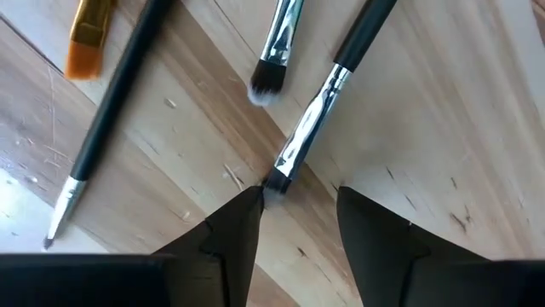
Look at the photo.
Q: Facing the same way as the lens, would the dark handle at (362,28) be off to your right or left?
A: Right
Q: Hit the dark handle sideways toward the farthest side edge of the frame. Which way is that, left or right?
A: Left
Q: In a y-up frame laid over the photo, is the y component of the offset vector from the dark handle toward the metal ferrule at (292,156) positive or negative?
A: Negative
